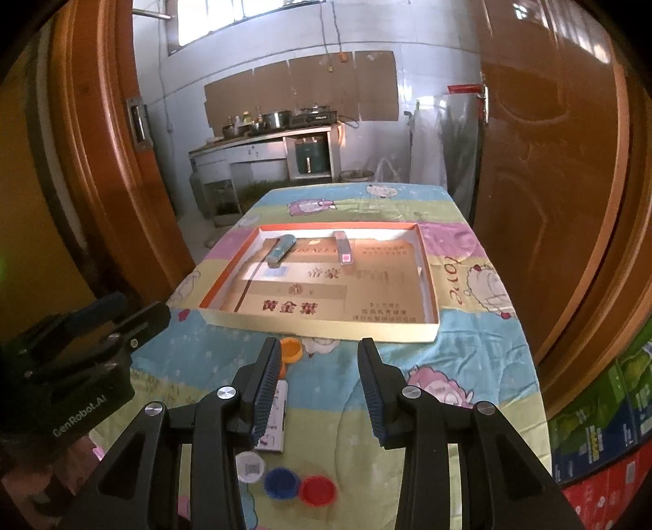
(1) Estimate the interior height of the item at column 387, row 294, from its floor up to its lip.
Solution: 2.5 centimeters
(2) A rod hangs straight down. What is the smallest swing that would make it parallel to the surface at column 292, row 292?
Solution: 83°
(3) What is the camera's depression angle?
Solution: 36°
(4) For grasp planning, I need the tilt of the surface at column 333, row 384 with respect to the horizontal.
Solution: 0°
